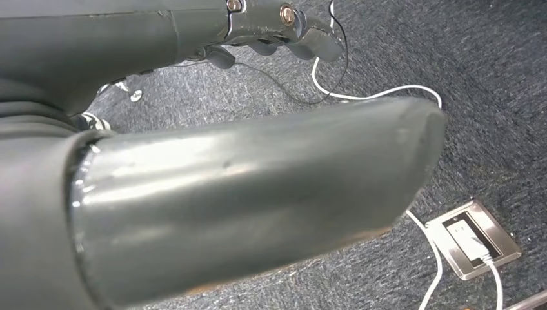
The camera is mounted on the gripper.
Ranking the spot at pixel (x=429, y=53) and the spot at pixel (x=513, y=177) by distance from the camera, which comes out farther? The spot at pixel (x=429, y=53)
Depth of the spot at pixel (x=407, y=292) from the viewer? 56.4 cm
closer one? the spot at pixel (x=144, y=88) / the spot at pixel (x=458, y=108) The spot at pixel (x=458, y=108)
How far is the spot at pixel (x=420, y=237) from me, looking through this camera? 59.6 cm
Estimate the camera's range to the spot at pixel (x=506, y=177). 59.4 cm
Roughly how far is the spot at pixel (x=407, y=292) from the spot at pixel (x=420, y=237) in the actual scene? 11.7 cm
